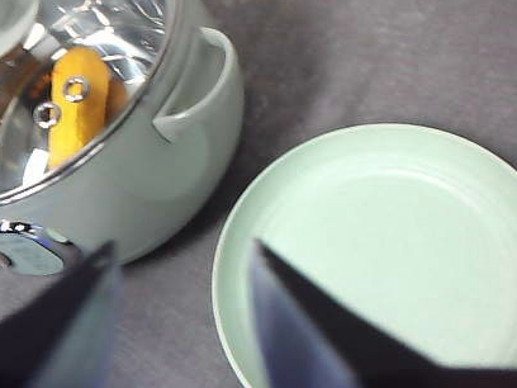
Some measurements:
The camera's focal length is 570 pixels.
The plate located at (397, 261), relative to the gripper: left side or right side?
right
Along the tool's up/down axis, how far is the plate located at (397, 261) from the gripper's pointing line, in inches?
down by 4.9 inches
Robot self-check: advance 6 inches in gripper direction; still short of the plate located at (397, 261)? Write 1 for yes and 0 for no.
1
